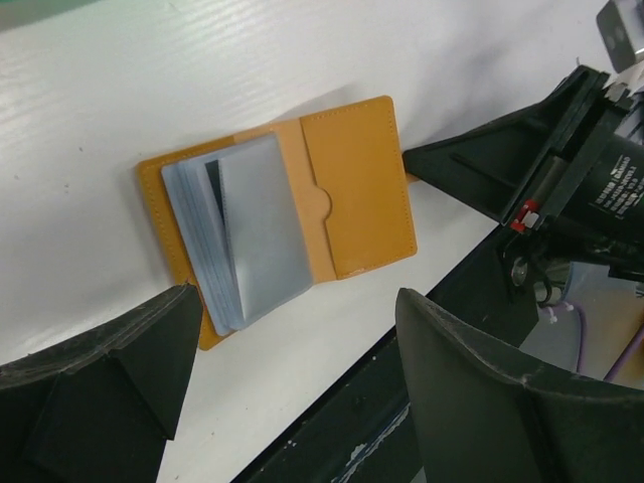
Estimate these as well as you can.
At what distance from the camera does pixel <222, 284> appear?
229 millimeters

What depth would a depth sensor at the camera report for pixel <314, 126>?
256 millimeters

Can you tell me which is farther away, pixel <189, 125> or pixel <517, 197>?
pixel <517, 197>

